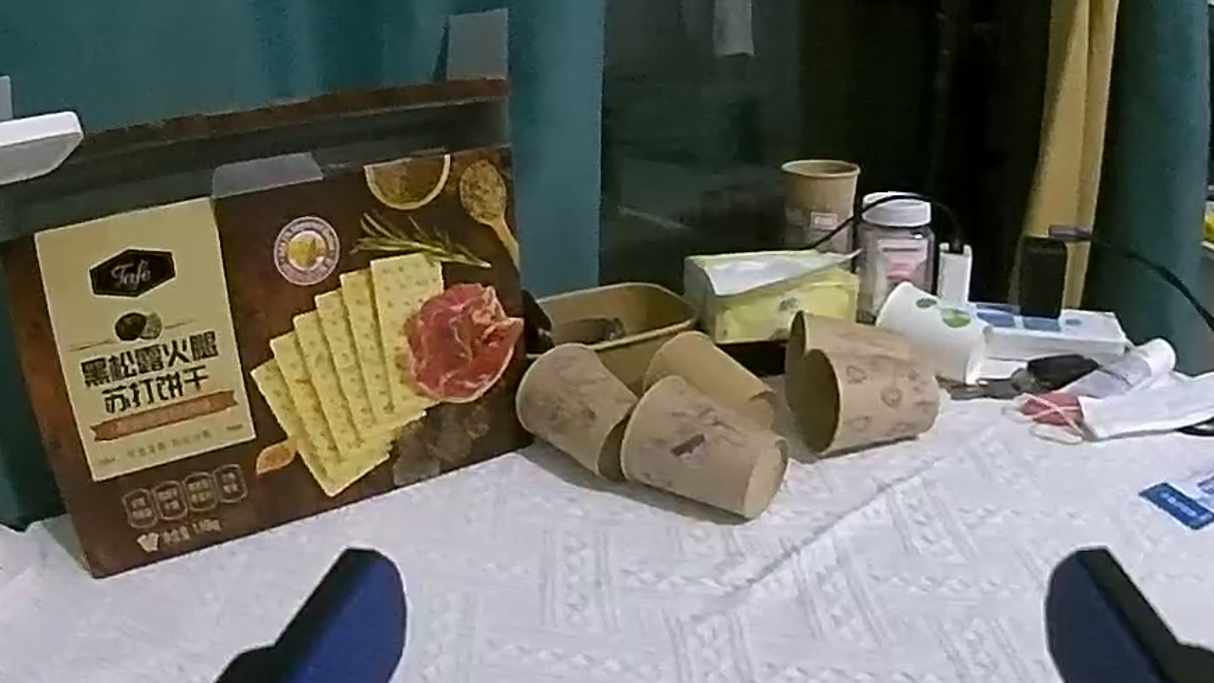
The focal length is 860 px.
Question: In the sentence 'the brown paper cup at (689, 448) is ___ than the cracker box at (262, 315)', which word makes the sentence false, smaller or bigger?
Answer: Bigger

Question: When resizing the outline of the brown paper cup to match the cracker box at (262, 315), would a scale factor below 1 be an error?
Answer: Yes

